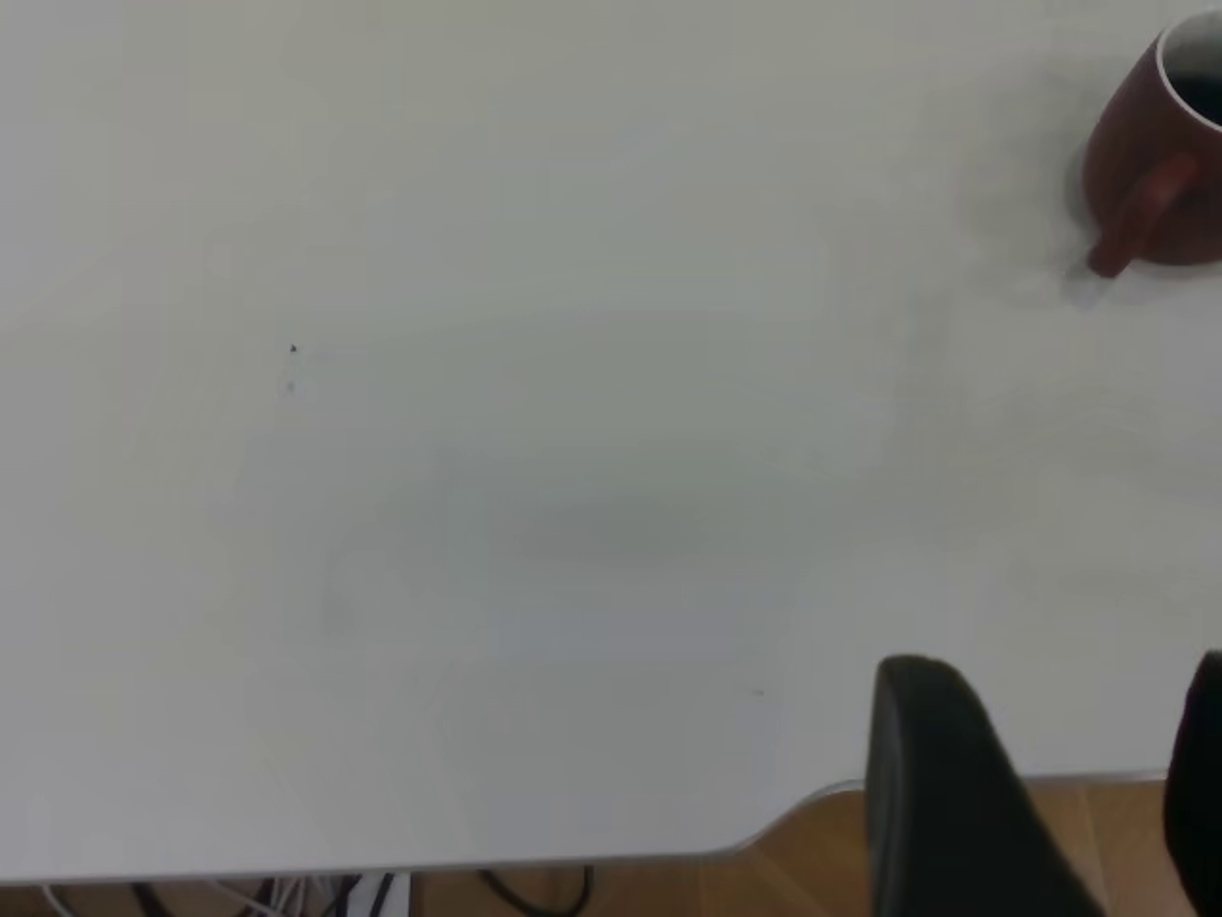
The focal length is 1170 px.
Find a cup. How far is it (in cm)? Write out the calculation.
Position in the image: (1152, 167)
Edge pixels: (1152, 44), (1152, 260)
Size in pixels = 260 − 44 = 216 px
Physical size ≈ 10.1 cm
Distance = focal length × physical size / size in pixels = 1170 × 10.1 / 216 = 54.7 cm
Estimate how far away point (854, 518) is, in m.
0.514
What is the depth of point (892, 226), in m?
0.580
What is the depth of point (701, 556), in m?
0.507
